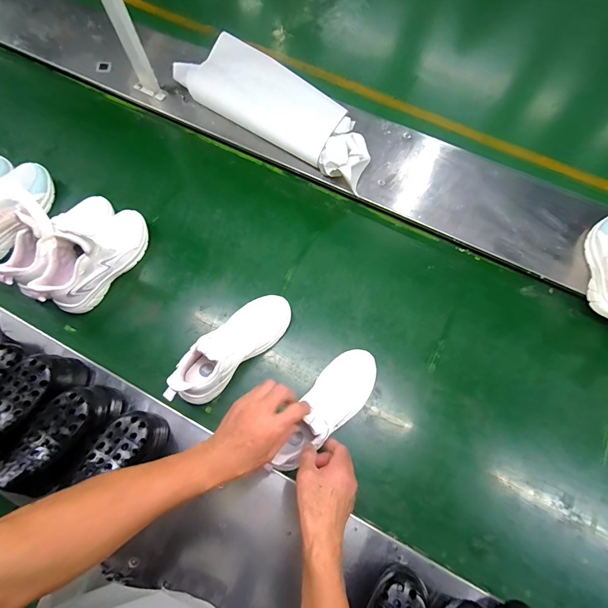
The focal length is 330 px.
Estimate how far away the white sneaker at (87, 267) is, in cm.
63.5
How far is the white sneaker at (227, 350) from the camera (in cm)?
59.1
